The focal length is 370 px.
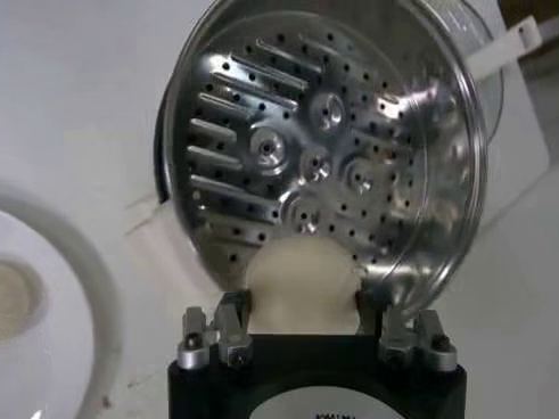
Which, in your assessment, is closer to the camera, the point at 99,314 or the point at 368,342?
the point at 368,342

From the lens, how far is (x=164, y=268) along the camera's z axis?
0.259 meters

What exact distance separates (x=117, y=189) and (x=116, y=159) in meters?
0.034

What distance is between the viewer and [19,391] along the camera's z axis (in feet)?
1.269

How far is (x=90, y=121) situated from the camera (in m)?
0.420

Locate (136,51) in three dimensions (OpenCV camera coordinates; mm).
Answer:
(-168, -185, 440)

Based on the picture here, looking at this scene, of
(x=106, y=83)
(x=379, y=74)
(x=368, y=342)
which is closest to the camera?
(x=368, y=342)

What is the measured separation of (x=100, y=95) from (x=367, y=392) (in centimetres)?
42.2

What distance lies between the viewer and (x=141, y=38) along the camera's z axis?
0.442 m

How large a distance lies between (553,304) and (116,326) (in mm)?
800

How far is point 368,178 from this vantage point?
0.385 m

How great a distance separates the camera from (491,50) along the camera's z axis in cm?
55.9

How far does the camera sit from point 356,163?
1.247 feet

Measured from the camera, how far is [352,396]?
0.128 m

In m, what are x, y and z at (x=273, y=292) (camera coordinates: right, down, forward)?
(-0.003, 0.051, 0.229)

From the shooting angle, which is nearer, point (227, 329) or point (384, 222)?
point (227, 329)

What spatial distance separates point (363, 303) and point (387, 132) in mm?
230

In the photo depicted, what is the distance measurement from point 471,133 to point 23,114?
1.507 ft

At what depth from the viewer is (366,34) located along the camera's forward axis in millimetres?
374

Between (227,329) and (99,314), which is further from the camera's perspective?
(99,314)

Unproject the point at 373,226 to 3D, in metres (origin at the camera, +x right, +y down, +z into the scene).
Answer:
(0.098, 0.017, 0.386)

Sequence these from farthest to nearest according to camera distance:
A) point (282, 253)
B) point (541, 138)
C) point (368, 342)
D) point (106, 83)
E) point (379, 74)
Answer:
1. point (541, 138)
2. point (106, 83)
3. point (379, 74)
4. point (282, 253)
5. point (368, 342)

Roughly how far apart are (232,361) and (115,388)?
35.6 centimetres
